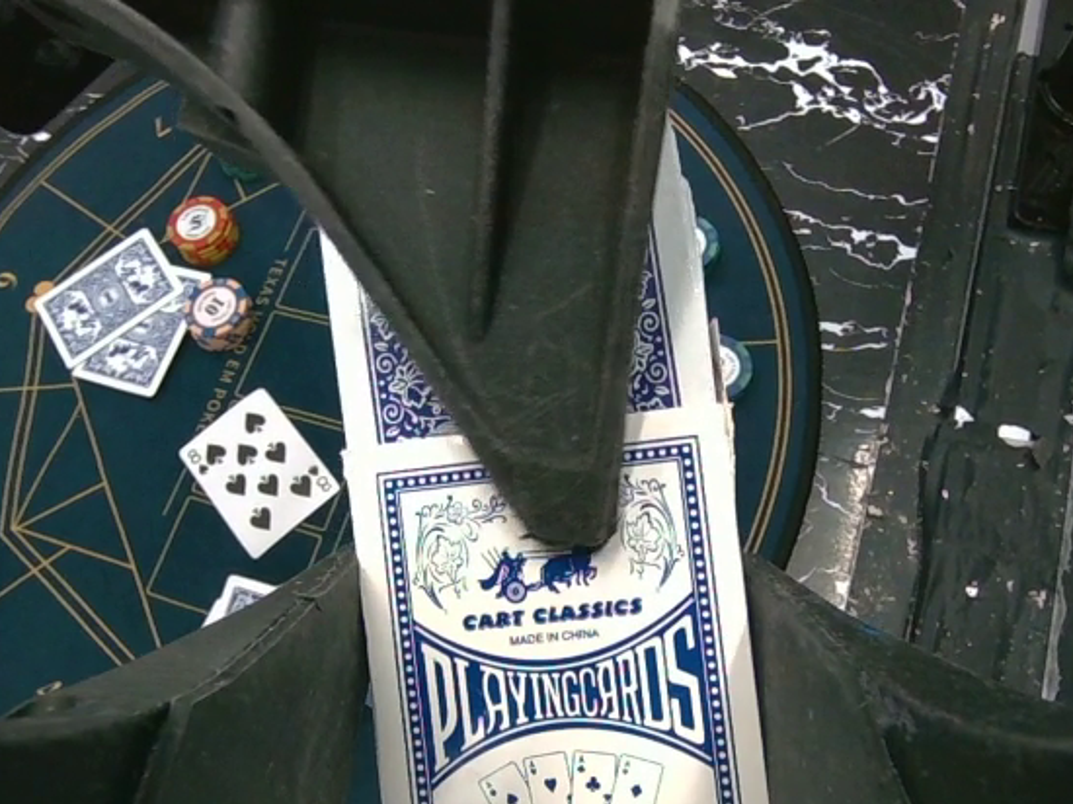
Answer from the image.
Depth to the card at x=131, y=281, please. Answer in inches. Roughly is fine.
approx. 19 in

